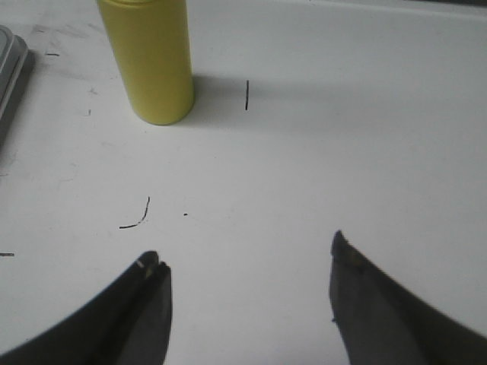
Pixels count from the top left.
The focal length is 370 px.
If the image were rotated by two quarter turns, would the scale at 14,49 sit on the left or right? right
Suppose the image is cut down the middle and the two halves trade places. Would the part of the scale at 14,49 then sit in the left-hand half? no
